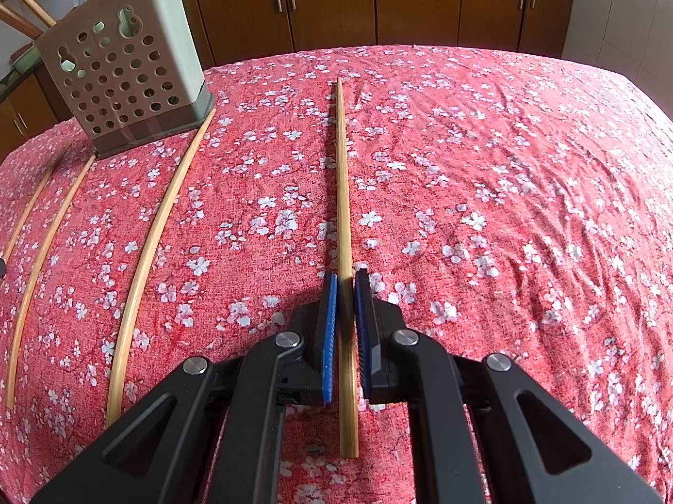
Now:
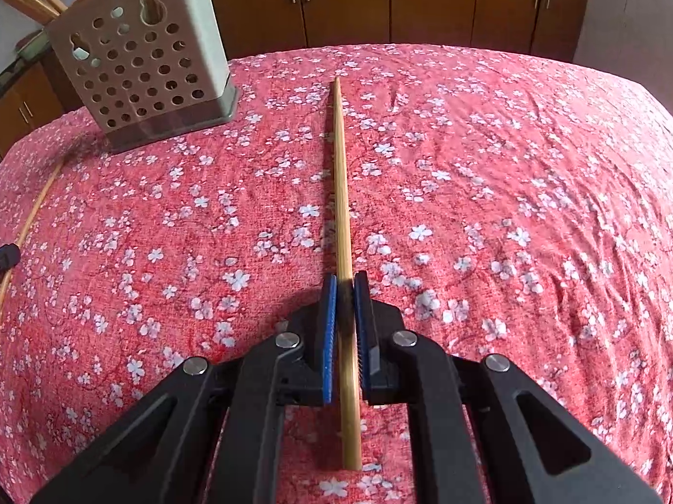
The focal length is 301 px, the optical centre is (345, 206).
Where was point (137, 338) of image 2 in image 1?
[111, 322]
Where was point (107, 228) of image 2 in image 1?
[91, 225]
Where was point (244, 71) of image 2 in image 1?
[221, 78]
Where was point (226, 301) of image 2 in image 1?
[188, 285]
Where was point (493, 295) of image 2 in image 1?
[442, 279]
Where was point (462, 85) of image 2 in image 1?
[427, 81]
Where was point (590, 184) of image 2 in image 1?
[558, 169]
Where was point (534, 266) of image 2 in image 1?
[489, 250]
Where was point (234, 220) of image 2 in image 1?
[200, 213]
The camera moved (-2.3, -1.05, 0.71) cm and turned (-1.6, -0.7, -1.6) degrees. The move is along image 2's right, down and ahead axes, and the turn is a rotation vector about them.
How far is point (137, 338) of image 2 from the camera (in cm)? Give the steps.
Same point in image 1: (111, 322)
Lens distortion: too large to triangulate
Estimated depth: about 11.4 cm
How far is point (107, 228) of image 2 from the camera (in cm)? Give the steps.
Same point in image 1: (91, 225)
Lens distortion: too large to triangulate
Estimated depth: about 16.0 cm
